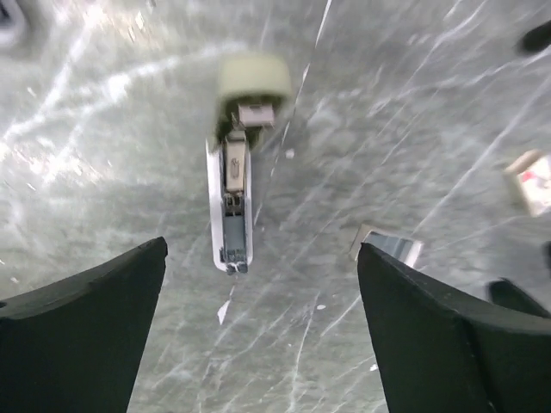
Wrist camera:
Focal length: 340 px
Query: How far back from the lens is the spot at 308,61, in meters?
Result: 0.230 meters or so.
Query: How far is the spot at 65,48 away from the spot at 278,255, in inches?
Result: Around 7.8 inches.
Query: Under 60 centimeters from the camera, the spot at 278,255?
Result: Yep
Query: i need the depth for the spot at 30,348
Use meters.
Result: Looks like 0.068 meters.
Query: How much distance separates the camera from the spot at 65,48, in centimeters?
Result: I'd say 19.2 centimeters.
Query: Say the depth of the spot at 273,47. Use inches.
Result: Its depth is about 8.7 inches.
